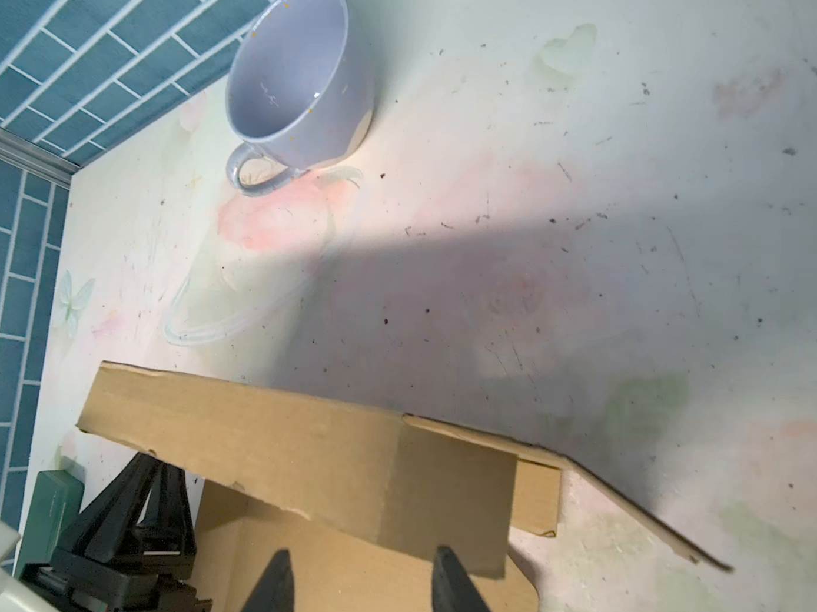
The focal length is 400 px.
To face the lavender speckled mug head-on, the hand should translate 4 centimeters left and 13 centimeters up.
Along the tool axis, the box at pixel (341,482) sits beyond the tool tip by 4 centimeters.
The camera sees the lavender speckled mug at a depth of 35 centimeters.
